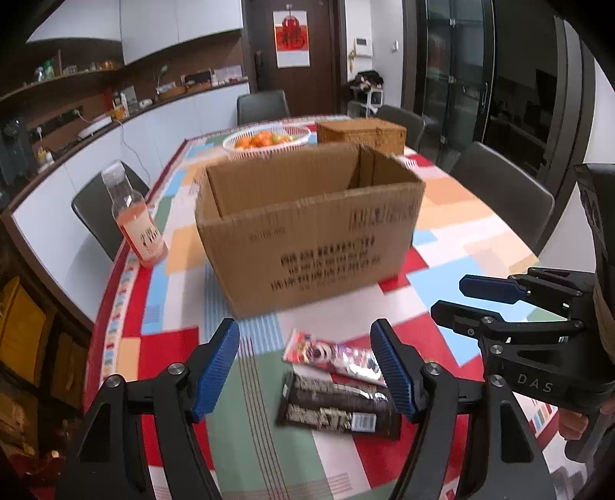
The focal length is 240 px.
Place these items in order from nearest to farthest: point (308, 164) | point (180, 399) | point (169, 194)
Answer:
point (180, 399)
point (308, 164)
point (169, 194)

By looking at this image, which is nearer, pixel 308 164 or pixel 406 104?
pixel 308 164

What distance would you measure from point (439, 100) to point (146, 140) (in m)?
2.321

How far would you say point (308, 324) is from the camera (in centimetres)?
28.4

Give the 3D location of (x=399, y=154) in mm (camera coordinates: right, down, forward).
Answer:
(306, -344, 663)

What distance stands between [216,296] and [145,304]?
12.7cm

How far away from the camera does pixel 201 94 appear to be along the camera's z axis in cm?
142.4

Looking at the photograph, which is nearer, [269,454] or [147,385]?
[147,385]

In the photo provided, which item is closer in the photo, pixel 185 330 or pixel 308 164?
pixel 185 330

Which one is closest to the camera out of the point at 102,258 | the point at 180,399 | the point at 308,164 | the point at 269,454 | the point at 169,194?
the point at 180,399

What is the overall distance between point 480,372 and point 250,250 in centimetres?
30.8

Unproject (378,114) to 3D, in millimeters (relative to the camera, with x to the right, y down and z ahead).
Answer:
(347, -694, 921)

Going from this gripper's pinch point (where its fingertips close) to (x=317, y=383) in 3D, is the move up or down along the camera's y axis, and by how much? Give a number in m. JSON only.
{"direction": "down", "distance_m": 0.090}

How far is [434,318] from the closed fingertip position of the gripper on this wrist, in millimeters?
90

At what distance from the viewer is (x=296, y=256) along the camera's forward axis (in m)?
0.235

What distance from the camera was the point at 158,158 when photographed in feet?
5.341

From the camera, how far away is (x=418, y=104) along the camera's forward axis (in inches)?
59.61

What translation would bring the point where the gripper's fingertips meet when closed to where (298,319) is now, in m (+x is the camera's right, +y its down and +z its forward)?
(-0.007, 0.037, 0.160)

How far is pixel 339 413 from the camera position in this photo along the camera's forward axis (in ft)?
0.638

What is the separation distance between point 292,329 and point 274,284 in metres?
0.066

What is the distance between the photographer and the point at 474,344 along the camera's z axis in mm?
239

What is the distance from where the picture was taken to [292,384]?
0.220 meters

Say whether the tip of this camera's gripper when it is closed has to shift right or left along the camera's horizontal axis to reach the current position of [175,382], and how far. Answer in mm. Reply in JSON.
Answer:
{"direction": "left", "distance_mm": 46}

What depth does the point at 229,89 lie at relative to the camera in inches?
58.15

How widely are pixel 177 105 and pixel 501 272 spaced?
7.233ft

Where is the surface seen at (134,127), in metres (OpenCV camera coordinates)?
(-1.239, -0.974, 1.180)

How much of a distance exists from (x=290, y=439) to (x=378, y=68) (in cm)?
265.2
